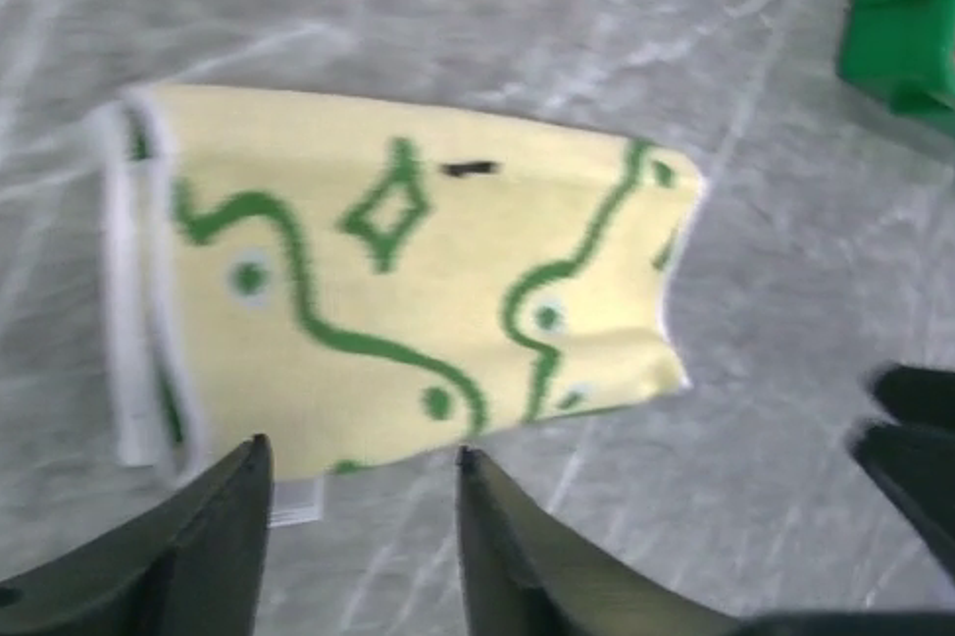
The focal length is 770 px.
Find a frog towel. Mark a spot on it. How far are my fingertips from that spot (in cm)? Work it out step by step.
Where the fingertips would meet: at (362, 461), depth ≈ 14.9 cm
Frog towel: at (397, 297), depth ≈ 28.2 cm
Ahead = object depth − fingertip depth = 28.2 − 14.9 = 13.3 cm
Right of the fingertips ≈ 0.7 cm
Down from the fingertips ≈ -4.4 cm
Straight-line distance = √(ahead² + right² + down²) = √(13.3² + 0.7² + (-4.4)²) = 14.0 cm
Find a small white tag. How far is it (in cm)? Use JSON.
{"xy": [295, 505], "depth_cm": 29.6}
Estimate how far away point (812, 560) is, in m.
0.53
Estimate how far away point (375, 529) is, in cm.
31.9
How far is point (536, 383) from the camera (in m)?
0.32
